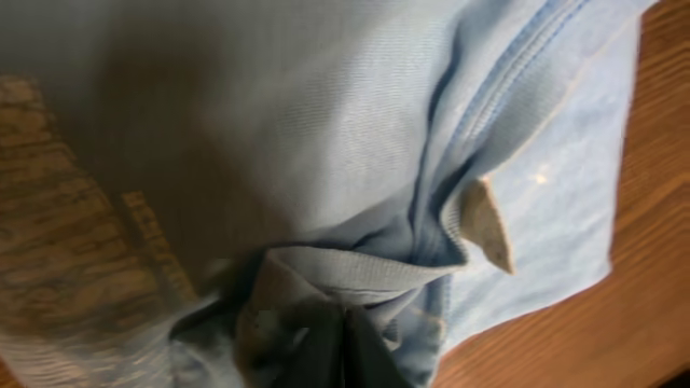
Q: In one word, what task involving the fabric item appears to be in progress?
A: Folding
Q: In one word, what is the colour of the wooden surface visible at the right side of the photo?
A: Brown
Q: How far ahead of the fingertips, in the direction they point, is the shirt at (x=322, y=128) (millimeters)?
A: 19
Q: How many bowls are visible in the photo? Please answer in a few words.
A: No bowls
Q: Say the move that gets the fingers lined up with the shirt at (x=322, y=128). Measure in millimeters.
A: 5 to the left, then 47 up
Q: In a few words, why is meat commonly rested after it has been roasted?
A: To retain its juices
